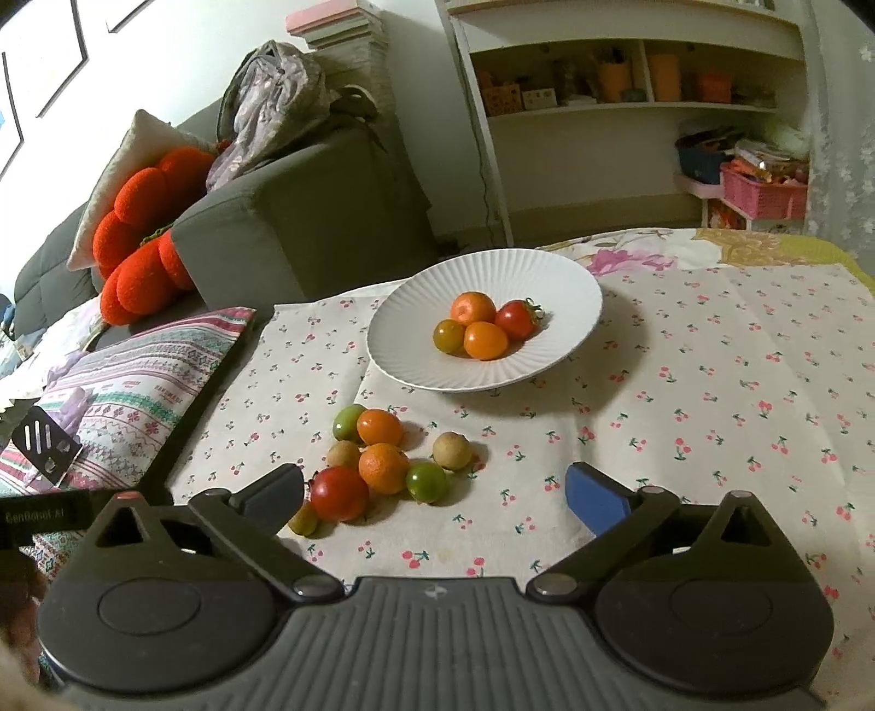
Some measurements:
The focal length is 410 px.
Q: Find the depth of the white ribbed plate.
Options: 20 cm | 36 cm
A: 36 cm
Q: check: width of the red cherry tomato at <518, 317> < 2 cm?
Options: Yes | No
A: No
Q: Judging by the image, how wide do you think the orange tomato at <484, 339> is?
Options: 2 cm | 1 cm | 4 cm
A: 4 cm
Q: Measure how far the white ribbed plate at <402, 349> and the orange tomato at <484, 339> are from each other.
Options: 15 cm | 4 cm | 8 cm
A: 8 cm
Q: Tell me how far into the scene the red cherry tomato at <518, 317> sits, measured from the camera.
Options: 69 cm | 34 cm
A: 34 cm
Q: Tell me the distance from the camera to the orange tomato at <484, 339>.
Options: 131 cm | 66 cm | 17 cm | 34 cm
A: 34 cm
